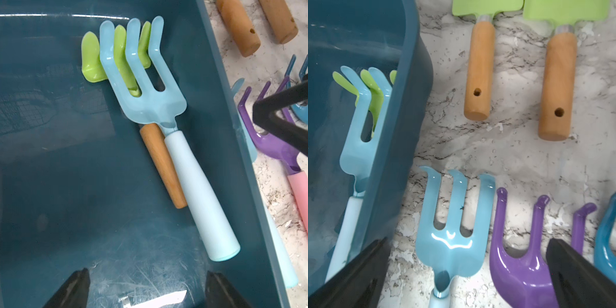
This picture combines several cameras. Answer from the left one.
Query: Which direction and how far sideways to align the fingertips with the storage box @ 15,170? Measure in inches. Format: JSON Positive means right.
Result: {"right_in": -4.4}
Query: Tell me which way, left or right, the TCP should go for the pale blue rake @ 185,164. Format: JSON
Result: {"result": "right"}
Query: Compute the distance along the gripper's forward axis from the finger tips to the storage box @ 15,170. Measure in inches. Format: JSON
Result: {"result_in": 3.4}
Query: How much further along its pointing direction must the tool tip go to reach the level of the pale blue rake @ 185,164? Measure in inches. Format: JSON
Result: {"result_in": 3.4}
